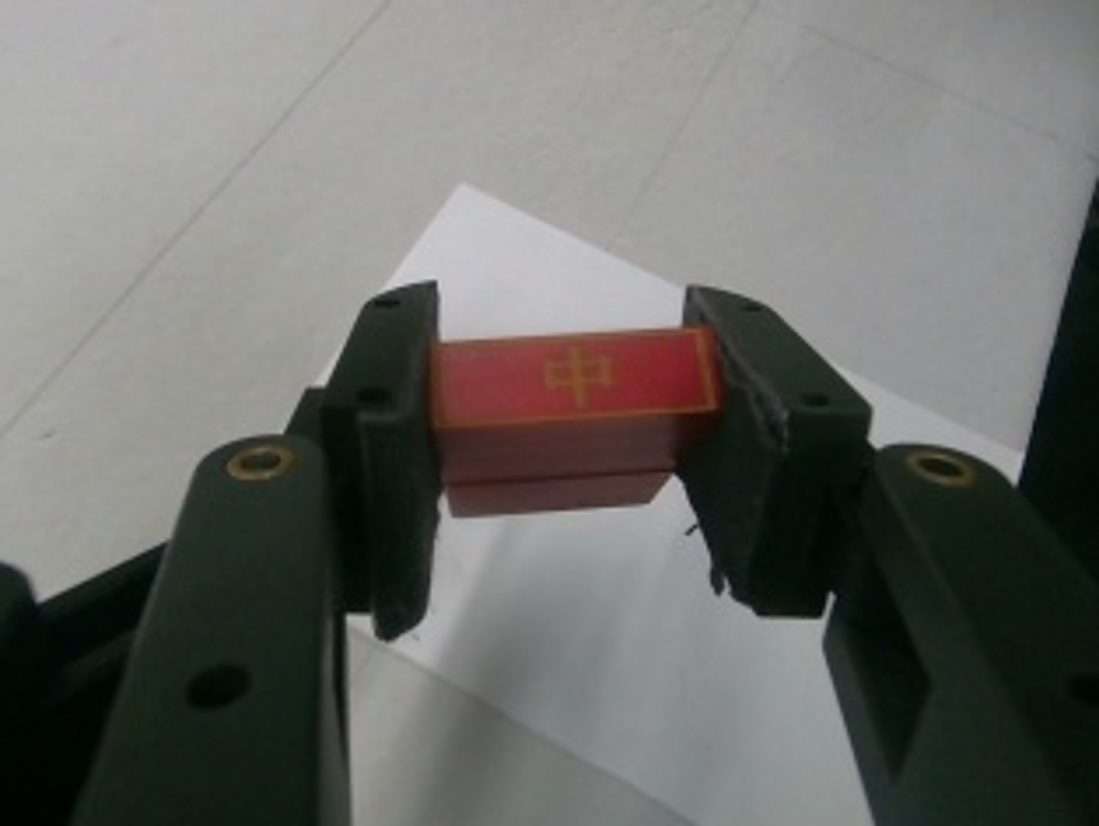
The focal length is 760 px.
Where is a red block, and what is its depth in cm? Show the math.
Position in the image: (572, 411)
Edge pixels: (434, 430), (714, 413)
Span in pixels = √((714 − 434)² + (430 − 413)²) = 281 px
Real span ≈ 2.9 cm
Depth = focal length × real span ÷ span in pixels = 760 × 2.9 ÷ 281 = 7.8 cm
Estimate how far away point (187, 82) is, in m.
0.20
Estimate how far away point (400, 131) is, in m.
0.20
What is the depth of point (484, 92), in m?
0.21
